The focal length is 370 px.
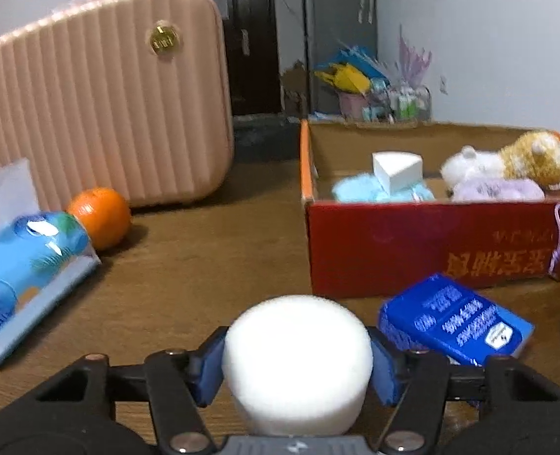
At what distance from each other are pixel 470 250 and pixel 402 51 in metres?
2.298

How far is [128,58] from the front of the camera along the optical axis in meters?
0.301

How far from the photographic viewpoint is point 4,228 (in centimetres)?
23.9

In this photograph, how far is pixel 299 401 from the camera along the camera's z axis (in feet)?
0.342

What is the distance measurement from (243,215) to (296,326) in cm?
24.2

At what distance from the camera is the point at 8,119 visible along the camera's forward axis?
30.8 cm

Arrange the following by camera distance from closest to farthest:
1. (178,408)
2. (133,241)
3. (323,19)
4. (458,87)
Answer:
(178,408)
(133,241)
(458,87)
(323,19)

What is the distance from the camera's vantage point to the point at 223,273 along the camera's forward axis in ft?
0.904

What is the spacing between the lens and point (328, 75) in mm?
2520

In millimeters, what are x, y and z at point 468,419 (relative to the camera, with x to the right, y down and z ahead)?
(89, 91, 141)

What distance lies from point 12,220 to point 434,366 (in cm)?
31.0

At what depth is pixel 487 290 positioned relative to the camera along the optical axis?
0.224 metres

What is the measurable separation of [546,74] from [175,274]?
119.1 cm

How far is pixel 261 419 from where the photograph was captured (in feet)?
0.349

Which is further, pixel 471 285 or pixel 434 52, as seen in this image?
pixel 434 52

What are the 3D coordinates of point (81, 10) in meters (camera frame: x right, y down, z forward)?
(-0.194, -0.211, 0.273)

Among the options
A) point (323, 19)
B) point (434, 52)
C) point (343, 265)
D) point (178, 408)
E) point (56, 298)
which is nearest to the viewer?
point (178, 408)

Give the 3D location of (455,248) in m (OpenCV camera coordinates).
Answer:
(0.108, 0.012, 0.210)

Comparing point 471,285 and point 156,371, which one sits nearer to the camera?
point 156,371

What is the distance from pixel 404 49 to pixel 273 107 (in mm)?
2673

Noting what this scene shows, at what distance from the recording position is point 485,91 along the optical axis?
1245 millimetres

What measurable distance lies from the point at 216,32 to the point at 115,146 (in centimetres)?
15.1

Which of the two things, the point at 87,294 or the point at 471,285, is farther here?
the point at 87,294
